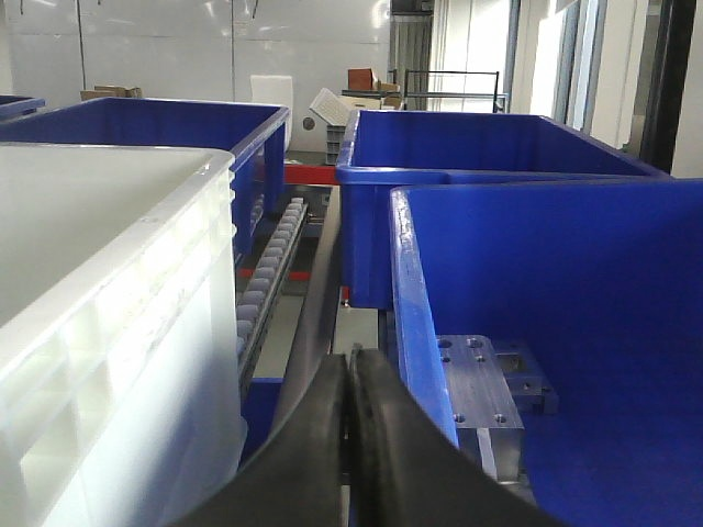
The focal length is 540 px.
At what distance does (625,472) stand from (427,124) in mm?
644

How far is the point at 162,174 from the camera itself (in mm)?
349

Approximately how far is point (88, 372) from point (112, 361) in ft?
0.056

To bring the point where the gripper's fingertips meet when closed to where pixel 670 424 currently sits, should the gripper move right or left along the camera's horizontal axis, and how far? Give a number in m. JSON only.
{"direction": "right", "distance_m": 0.251}

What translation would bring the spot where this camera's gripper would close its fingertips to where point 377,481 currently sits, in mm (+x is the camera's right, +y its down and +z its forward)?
(4, 7, -36)

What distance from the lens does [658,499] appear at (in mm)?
359

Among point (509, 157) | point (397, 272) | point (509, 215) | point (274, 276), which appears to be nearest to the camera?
point (397, 272)

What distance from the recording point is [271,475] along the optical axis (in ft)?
0.244

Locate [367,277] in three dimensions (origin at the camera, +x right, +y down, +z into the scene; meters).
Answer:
(0.018, 0.036, 0.605)

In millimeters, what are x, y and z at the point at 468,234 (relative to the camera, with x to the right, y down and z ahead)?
(112, -10, 520)

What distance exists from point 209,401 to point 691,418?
14.84 inches

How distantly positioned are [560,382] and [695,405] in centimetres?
10.6

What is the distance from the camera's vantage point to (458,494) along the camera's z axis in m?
0.071

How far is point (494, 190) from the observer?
1.651 ft

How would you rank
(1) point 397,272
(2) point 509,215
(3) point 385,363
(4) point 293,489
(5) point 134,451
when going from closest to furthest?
(4) point 293,489 < (3) point 385,363 < (5) point 134,451 < (1) point 397,272 < (2) point 509,215

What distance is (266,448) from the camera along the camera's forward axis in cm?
8.3

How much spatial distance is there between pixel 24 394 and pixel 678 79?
92.9 cm

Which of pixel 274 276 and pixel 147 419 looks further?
pixel 274 276

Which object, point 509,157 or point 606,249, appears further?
point 509,157

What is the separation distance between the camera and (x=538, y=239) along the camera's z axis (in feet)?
1.724

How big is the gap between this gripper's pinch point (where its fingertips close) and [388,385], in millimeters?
18

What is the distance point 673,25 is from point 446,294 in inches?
23.27

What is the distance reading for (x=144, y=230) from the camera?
221 millimetres

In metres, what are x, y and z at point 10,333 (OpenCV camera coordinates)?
(-0.090, 0.023, 0.144)

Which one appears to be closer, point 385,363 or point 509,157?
point 385,363

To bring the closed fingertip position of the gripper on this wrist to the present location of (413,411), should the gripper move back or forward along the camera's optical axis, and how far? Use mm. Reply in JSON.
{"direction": "back", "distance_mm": 24}

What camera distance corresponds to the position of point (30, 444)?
0.144m
